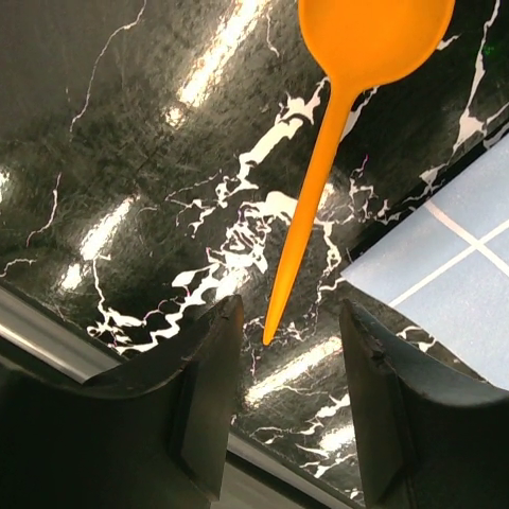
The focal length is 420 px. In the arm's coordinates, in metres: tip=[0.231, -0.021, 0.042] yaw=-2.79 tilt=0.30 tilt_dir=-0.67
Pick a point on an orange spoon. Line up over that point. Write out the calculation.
Orange spoon: at (369, 42)
Going straight down, the gripper lands at: (304, 262)
Gap right in the image ≈ 0.018 m
Gap up in the image ≈ 0.085 m
Image right, in the arm's axes = (cos(yaw), sin(yaw)) = (cos(-2.79), sin(-2.79)) = (-0.939, -0.344)
Image up, in the arm's axes = (-sin(yaw), cos(yaw)) = (0.344, -0.939)
Move = gap right * image right + gap up * image up = 0.018 * (-0.939, -0.344) + 0.085 * (0.344, -0.939) = (0.012, -0.086) m
Target = tip + move = (0.231, -0.021) + (0.012, -0.086) = (0.243, -0.107) m
Distance to move = sqrt(0.012^2 + (-0.086)^2) = 0.087 m
Already lined up (within 0.02 m)? 0.087 >= 0.02, so no
